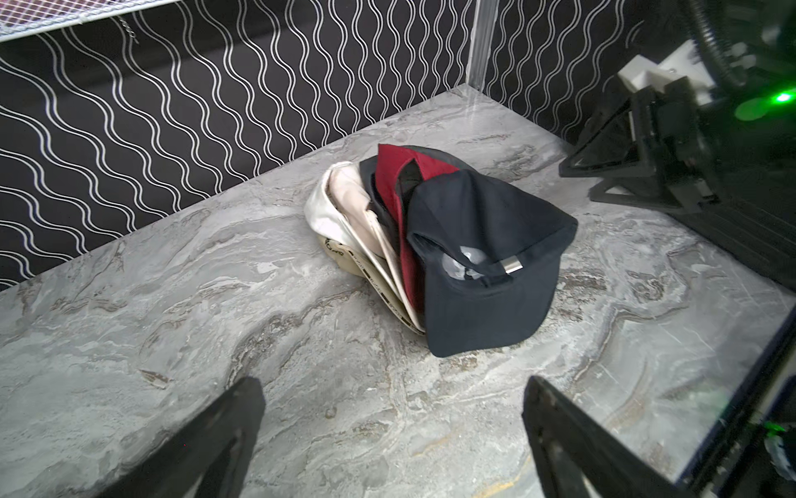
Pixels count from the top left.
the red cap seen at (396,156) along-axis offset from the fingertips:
0.27m.
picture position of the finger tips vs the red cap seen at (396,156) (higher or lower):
Lower.
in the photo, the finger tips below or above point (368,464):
Above.
